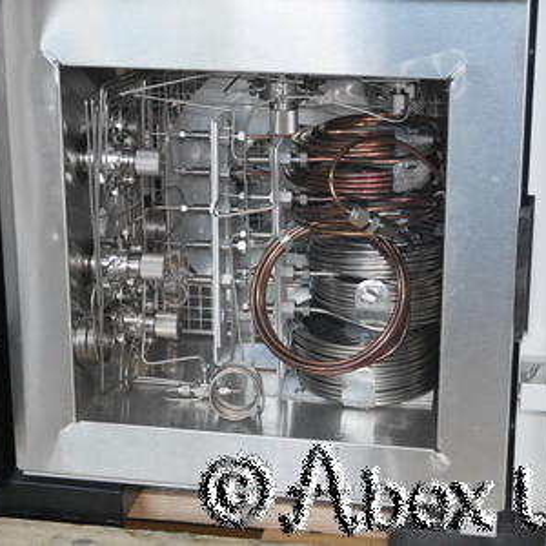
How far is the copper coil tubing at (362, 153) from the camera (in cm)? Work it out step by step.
Opposite edges: (284, 165), (440, 165)
Actual span ≈ 11.9 cm
Span in pixels = 440 - 284 = 156 px
Focal length ≈ 1470 px
Distance = focal length × actual span / span in pixels = 1470 × 11.9 / 156 = 112.1 cm
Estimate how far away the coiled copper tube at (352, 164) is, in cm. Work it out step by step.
Opposite edges: (284, 165), (440, 165)
Actual span ≈ 11.9 cm
Span in pixels = 440 - 284 = 156 px
Distance = focal length × actual span / span in pixels = 1470 × 11.9 / 156 = 112.1 cm
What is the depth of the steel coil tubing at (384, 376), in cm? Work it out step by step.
Opposite edges: (291, 344), (438, 357)
Actual span ≈ 11.7 cm
Span in pixels = √((438 - 291)² + (357 - 344)²) = 148 px
Distance = focal length × actual span / span in pixels = 1470 × 11.7 / 148 = 116.2 cm
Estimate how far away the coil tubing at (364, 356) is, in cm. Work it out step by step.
Opposite edges: (250, 299), (410, 299)
Actual span ≈ 11.7 cm
Span in pixels = 410 - 250 = 160 px
Distance = focal length × actual span / span in pixels = 1470 × 11.7 / 160 = 107.5 cm
